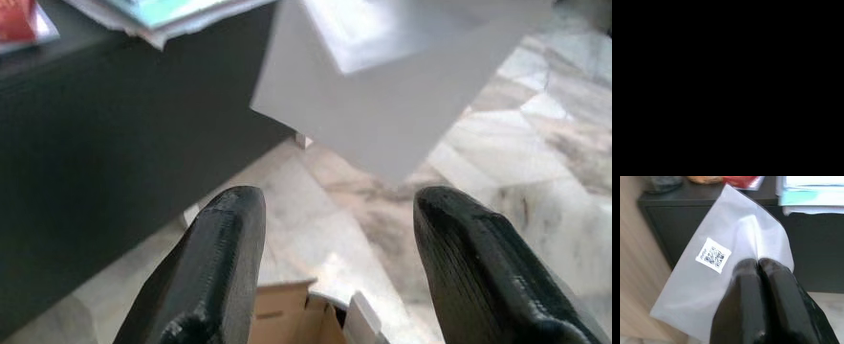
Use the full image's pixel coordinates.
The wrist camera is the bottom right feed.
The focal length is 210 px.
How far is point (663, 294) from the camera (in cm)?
12.1
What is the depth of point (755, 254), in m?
0.108
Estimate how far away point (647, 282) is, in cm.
57.2
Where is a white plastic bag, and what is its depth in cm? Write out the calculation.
Location: (722, 274)
Endpoints: (689, 335), (768, 213)
Span in the image = √((768 - 689)² + (335 - 213)²) = 145 px
Physical span ≈ 8.3 cm
Depth = focal length × physical span / span in the image = 210 × 8.3 / 145 = 12.0 cm
